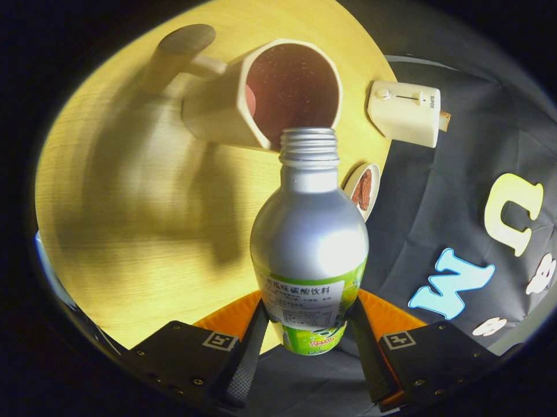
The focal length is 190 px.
Point (334, 353) or the cup at pixel (258, 95): which one is farther away from the camera?
Answer:
point (334, 353)
Point (194, 200) or point (324, 335): which one is farther away from the camera?
Answer:
point (194, 200)
Point (422, 206) or point (274, 229): which one is farther away from the camera?
Answer:
point (422, 206)
Point (419, 183) or point (301, 315): which one is farther away from the camera?
Answer:
point (419, 183)
Please compute the straight-line distance between point (419, 183) and the cup at pixel (258, 95). Answer in cm. Just the number.
Answer:
64.4
I'm wondering how far point (194, 200) is from point (422, 206). Answer in cm. Just the number.
Answer:
68.6
